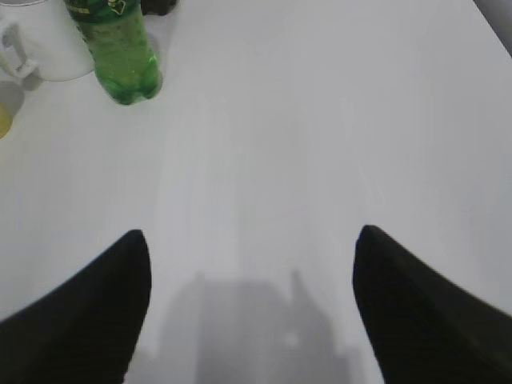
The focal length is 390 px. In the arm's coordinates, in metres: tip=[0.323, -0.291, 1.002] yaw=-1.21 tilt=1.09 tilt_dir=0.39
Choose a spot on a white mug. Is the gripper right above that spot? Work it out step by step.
White mug: at (36, 44)
Spot straight below the gripper: (267, 377)
Error right in the picture ≈ -0.197 m
Error up in the picture ≈ 0.263 m
Picture right, in the arm's axes = (cos(yaw), sin(yaw)) = (cos(-1.21), sin(-1.21)) = (0.353, -0.936)
Picture up, in the arm's axes = (-sin(yaw), cos(yaw)) = (0.936, 0.353)
Move = error right × picture right + error up × picture up = -0.197 × (0.353, -0.936) + 0.263 × (0.936, 0.353) = (0.177, 0.277) m
Goal = tip + move = (0.323, -0.291) + (0.177, 0.277) = (0.500, -0.014) m
Distance to move = √(0.177² + 0.277²) = 0.329 m
Lined up (within 0.02 m)? 0.329 ≥ 0.02, so no
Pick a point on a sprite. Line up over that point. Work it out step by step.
Sprite: at (116, 48)
Spot straight below the gripper: (267, 377)
Error right in the picture ≈ -0.113 m
Error up in the picture ≈ 0.232 m
Picture right, in the arm's axes = (cos(yaw), sin(yaw)) = (cos(-1.21), sin(-1.21)) = (0.353, -0.936)
Picture up, in the arm's axes = (-sin(yaw), cos(yaw)) = (0.936, 0.353)
Move = error right × picture right + error up × picture up = -0.113 × (0.353, -0.936) + 0.232 × (0.936, 0.353) = (0.177, 0.188) m
Goal = tip + move = (0.323, -0.291) + (0.177, 0.188) = (0.500, -0.103) m
Distance to move = √(0.177² + 0.188²) = 0.258 m
Lined up already (within 0.02 m)? 0.258 ≥ 0.02, so no
